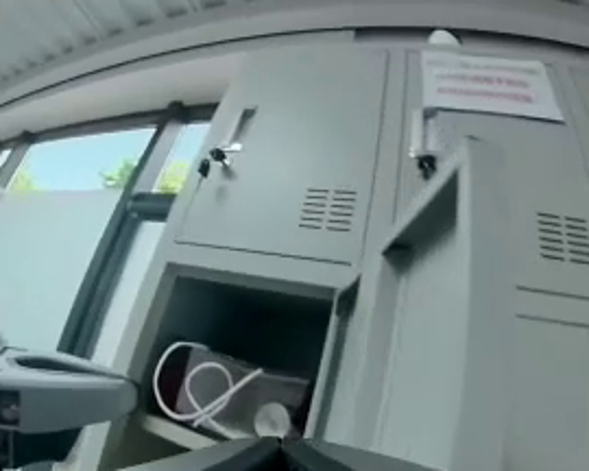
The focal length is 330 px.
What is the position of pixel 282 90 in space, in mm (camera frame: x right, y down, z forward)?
(-19, -251, 553)

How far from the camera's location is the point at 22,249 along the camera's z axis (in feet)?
5.609

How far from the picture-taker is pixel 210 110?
5.873 feet

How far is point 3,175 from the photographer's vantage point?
2175mm

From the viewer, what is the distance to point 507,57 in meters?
0.484

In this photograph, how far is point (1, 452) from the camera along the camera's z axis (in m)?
0.145

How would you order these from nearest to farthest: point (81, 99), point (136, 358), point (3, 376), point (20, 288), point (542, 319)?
point (3, 376) → point (542, 319) → point (136, 358) → point (20, 288) → point (81, 99)

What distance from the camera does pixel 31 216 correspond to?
183.6 centimetres

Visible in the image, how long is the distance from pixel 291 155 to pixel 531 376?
0.399m

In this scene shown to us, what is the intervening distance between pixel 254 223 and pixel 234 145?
156 millimetres

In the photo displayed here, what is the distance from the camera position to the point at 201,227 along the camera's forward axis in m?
0.446

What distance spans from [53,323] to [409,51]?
179.6 cm

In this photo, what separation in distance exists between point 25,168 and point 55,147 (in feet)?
1.136

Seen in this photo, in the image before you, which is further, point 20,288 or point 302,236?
point 20,288

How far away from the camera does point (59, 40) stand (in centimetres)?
181.2

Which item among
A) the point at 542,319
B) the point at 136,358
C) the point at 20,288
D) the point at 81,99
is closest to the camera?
the point at 542,319

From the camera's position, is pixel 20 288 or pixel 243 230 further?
pixel 20 288

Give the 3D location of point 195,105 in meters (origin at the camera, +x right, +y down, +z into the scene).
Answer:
(-0.564, -0.756, 1.816)

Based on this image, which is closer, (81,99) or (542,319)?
(542,319)

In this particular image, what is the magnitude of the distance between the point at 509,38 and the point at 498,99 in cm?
115.6

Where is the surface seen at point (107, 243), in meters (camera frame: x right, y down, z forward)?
(-0.866, 0.023, 1.410)

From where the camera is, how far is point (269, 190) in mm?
449

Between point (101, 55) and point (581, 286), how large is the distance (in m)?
2.309
